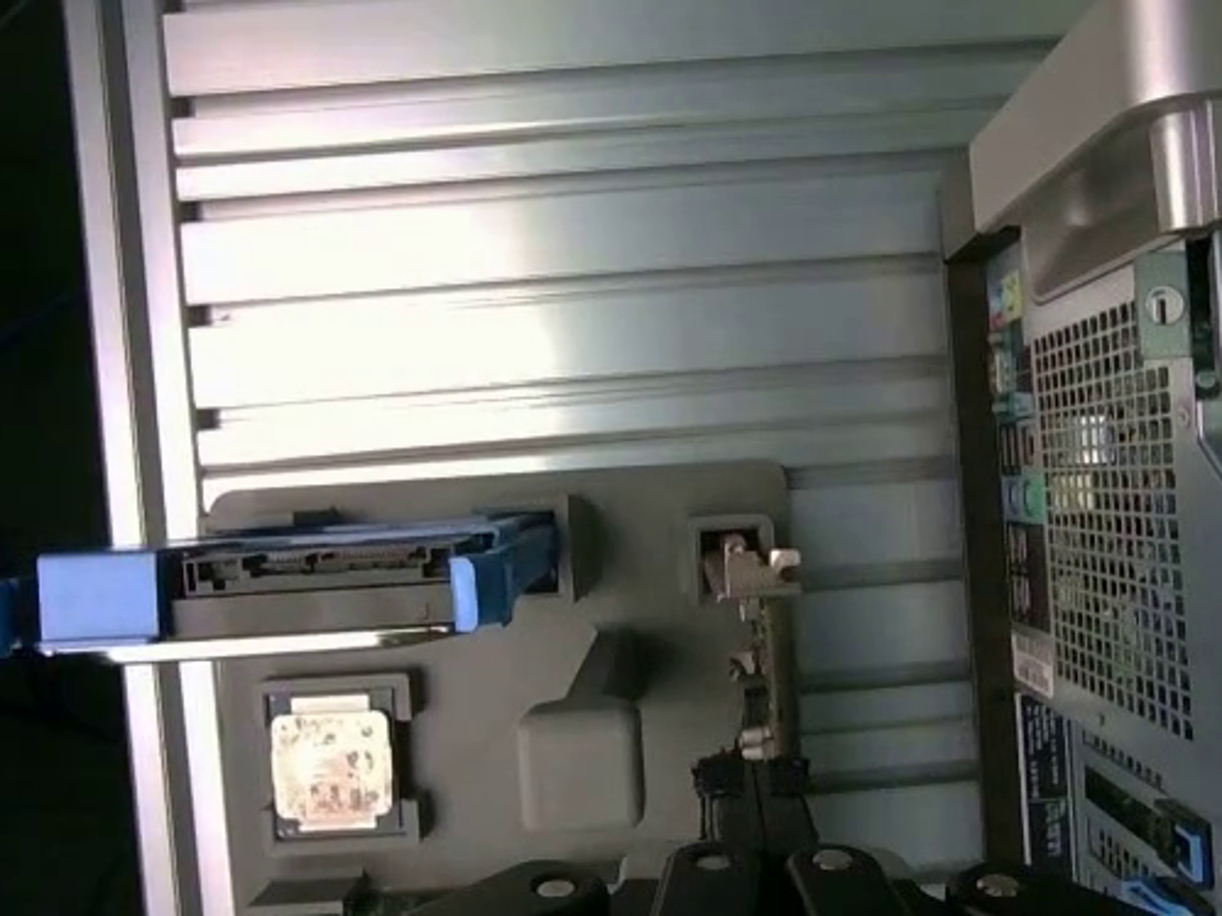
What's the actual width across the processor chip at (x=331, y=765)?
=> 4.4 centimeters
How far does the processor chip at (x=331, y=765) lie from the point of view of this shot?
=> 34.9 centimeters
